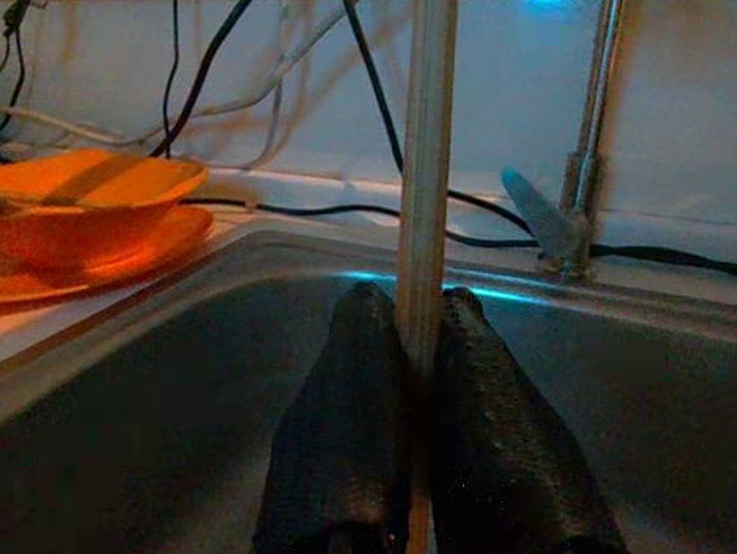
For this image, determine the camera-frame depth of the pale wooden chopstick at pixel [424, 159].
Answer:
80 mm.
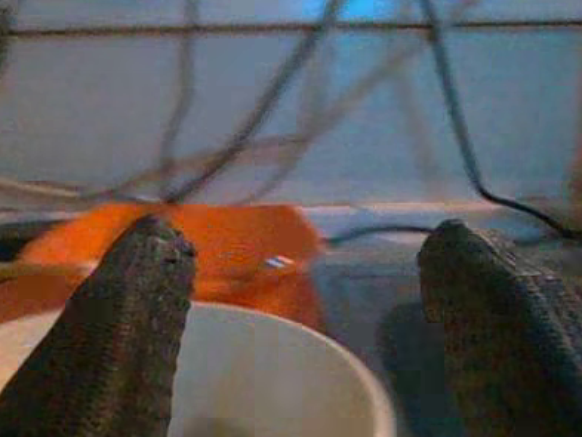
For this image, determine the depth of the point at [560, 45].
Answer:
511 mm.
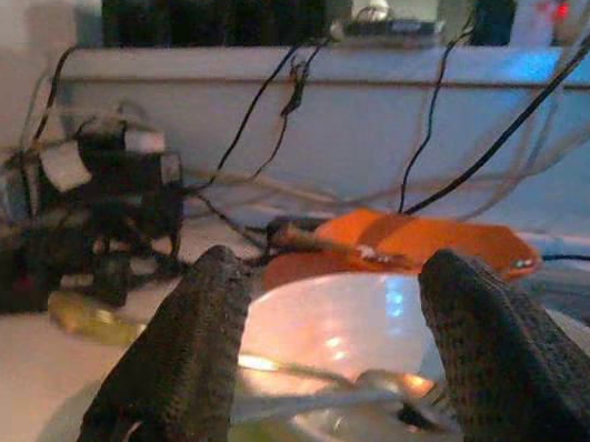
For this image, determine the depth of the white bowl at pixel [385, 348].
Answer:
243 mm.
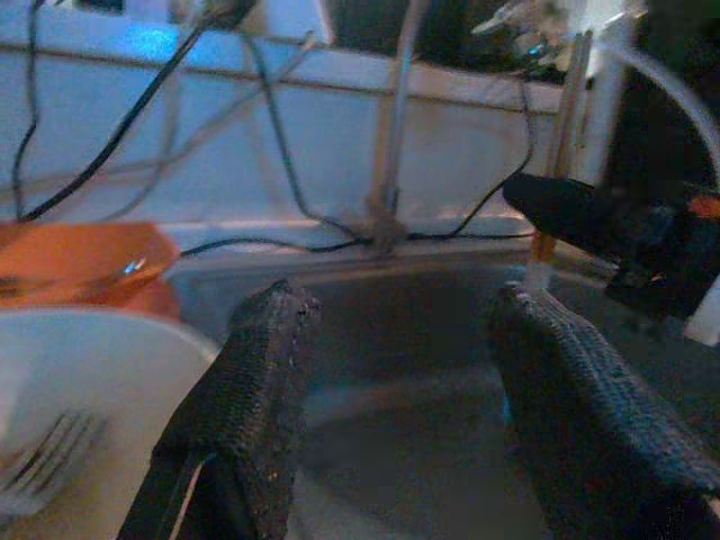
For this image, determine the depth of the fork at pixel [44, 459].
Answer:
188 mm.
